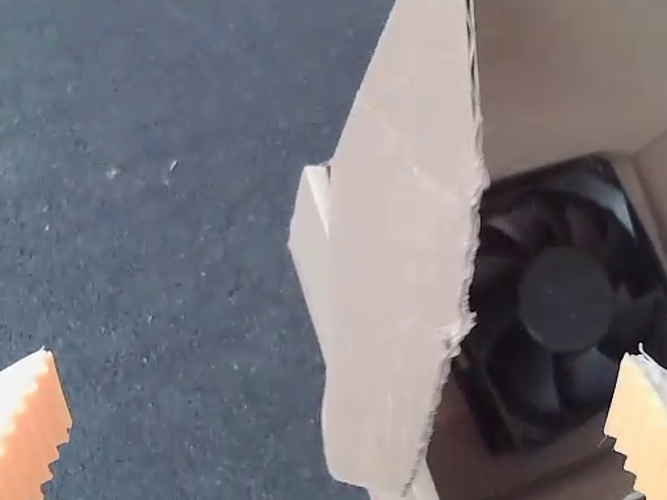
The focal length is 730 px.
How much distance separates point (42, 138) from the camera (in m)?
0.286

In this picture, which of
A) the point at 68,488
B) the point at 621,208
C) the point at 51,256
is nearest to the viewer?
the point at 68,488

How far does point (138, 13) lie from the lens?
0.308 m

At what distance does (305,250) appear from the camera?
0.248 m

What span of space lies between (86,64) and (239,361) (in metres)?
0.148

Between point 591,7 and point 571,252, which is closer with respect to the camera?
point 591,7

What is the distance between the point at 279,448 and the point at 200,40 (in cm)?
17.8

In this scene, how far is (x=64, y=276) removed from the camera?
272 mm

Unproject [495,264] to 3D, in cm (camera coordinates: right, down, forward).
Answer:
(6.5, 0.6, 28.6)

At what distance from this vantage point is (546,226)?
291 mm

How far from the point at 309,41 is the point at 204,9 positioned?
51 millimetres

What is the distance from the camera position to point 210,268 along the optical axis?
0.922 feet

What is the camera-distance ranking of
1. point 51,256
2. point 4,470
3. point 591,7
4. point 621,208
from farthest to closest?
point 621,208, point 51,256, point 591,7, point 4,470

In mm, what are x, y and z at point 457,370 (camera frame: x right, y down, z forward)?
(49, 48, 283)

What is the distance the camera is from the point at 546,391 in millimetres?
271

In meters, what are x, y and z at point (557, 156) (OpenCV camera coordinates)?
(0.095, -0.040, 0.294)

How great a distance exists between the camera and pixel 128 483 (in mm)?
254

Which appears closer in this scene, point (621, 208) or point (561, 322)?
point (561, 322)

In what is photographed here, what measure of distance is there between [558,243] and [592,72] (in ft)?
0.272

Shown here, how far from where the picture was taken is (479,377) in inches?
10.93

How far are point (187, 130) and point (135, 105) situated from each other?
0.026 meters

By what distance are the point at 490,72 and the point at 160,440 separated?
0.582ft

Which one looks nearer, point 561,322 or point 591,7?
point 591,7
